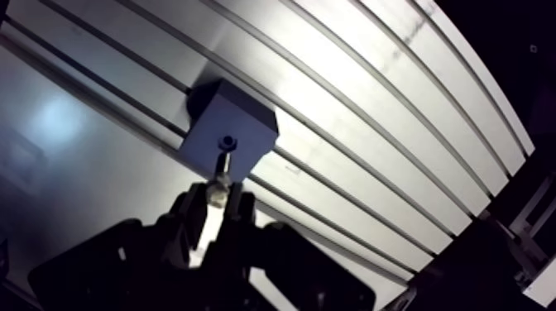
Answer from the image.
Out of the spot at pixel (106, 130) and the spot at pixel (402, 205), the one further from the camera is the spot at pixel (402, 205).
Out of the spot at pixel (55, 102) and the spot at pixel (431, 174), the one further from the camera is the spot at pixel (431, 174).
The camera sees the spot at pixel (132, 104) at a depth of 0.358 m.
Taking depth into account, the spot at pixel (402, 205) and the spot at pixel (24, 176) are 0.581 m apart.
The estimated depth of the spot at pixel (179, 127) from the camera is 0.379 m.
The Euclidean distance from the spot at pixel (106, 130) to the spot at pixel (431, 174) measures 0.455 m.
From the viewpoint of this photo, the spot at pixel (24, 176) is 0.373 m away.
